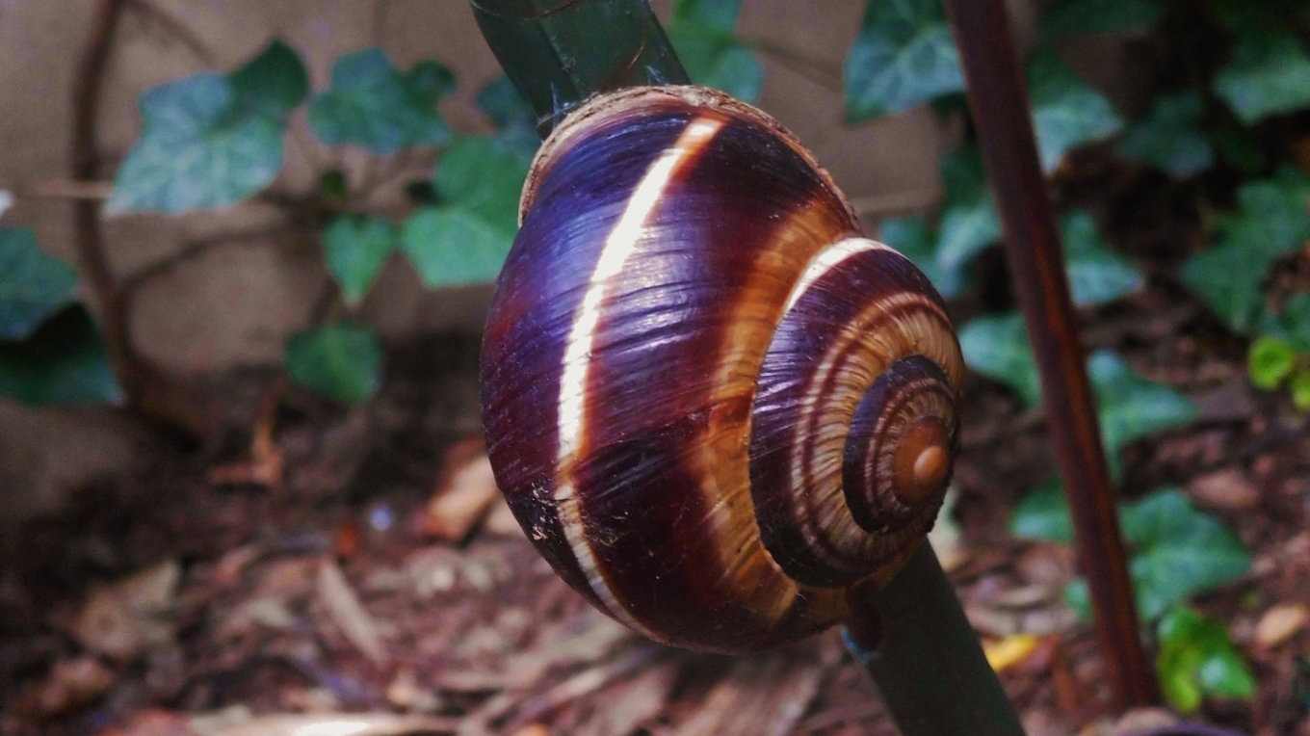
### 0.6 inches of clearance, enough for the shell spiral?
No

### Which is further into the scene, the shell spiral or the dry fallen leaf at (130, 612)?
The dry fallen leaf

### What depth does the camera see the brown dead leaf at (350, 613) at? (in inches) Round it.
14 inches

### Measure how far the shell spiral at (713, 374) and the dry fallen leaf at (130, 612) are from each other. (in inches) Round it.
9 inches

